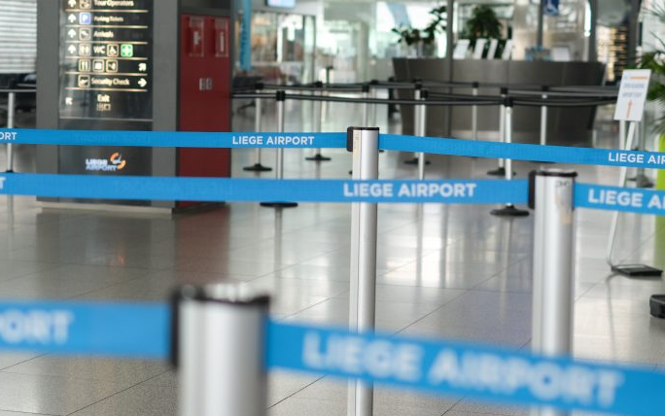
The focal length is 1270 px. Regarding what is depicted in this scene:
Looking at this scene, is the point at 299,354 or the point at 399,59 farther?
the point at 399,59

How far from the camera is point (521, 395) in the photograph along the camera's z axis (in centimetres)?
195

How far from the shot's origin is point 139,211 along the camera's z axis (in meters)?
11.9

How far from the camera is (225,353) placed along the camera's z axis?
6.01 feet

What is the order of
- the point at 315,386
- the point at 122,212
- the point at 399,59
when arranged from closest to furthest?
the point at 315,386 → the point at 122,212 → the point at 399,59

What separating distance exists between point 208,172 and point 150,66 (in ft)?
3.78

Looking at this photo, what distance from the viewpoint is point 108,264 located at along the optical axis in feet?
28.6

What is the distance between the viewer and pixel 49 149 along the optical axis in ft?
40.5

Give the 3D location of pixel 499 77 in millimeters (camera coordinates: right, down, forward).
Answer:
(2815, -2206, 21545)

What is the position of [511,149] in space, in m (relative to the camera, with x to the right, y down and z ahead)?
(0.71, -0.23, 5.03)

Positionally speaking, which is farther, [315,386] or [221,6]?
[221,6]

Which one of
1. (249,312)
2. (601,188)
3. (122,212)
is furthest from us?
(122,212)

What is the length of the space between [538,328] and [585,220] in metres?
8.79

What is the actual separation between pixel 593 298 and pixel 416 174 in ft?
26.5

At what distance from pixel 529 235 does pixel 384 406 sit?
555 centimetres

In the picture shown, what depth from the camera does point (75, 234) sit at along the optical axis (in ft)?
33.5

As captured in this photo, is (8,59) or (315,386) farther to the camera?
(8,59)

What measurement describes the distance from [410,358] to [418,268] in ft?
22.6

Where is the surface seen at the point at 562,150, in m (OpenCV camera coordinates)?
(0.94, -0.24, 5.19)

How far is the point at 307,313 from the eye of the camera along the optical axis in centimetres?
711

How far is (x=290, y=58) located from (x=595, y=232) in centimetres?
2594

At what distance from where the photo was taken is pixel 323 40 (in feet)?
123

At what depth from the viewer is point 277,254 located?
9.33 meters
